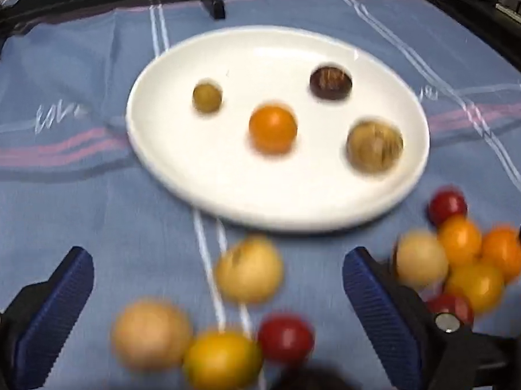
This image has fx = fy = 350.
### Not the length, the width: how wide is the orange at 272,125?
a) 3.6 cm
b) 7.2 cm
a)

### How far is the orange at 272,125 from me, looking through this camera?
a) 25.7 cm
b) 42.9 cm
a)

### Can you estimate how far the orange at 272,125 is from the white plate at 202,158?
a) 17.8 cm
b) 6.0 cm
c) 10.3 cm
b)

